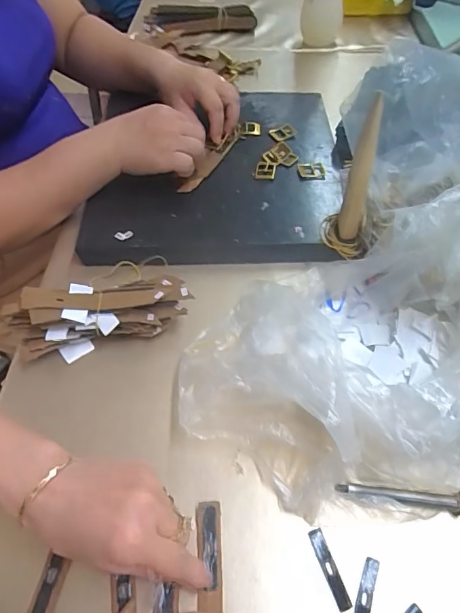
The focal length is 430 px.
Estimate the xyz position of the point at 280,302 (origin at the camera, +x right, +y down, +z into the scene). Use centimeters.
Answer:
(4.4, -0.3, 36.8)

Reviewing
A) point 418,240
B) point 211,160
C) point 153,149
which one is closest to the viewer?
point 418,240

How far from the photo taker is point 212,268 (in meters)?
0.469

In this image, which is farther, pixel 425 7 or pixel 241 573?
pixel 425 7

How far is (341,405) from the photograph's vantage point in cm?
29.8

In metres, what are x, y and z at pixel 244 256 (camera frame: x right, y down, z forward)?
(0.017, -0.052, 0.456)

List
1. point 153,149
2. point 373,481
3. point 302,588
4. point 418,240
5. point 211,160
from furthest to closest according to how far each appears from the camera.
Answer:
point 211,160 → point 153,149 → point 418,240 → point 373,481 → point 302,588

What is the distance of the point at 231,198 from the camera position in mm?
497

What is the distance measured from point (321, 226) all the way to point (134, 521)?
0.339 metres

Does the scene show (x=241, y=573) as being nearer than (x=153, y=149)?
Yes

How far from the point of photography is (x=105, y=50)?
1.987 ft

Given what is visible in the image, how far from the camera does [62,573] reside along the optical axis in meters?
0.303

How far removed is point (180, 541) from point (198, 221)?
12.59 inches

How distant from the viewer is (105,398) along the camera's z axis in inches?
14.98

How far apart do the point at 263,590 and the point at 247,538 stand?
0.112ft

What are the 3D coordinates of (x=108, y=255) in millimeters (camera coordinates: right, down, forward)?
(-123, -52, 462)

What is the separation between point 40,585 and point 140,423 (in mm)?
125

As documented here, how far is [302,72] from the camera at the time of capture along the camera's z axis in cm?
72.4

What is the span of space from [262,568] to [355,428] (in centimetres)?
11.9

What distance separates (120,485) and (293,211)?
0.330 m

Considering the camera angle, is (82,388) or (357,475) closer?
(357,475)

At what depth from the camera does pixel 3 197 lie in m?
0.461

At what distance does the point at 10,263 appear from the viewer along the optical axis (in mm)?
561
